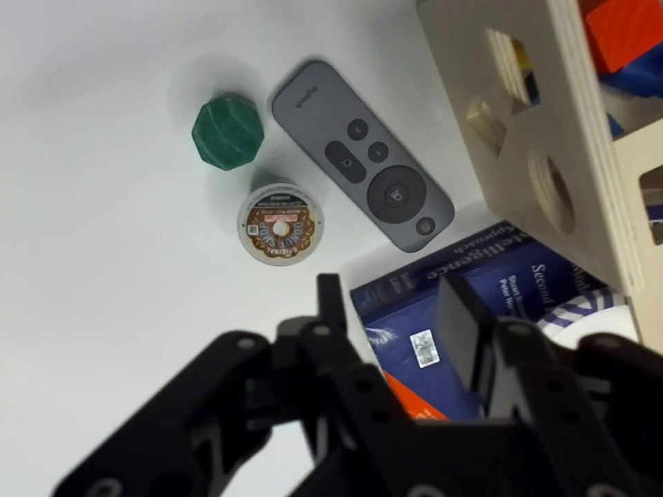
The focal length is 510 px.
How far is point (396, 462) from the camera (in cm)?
7.5
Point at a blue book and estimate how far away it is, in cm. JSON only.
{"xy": [424, 310], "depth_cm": 31.8}
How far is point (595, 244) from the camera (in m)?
0.219
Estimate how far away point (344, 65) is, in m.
0.308
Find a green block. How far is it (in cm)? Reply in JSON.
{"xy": [228, 130], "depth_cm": 27.8}
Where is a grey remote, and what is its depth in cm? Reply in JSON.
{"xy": [344, 110], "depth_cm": 31.3}
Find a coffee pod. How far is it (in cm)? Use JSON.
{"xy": [280, 224], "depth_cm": 29.1}
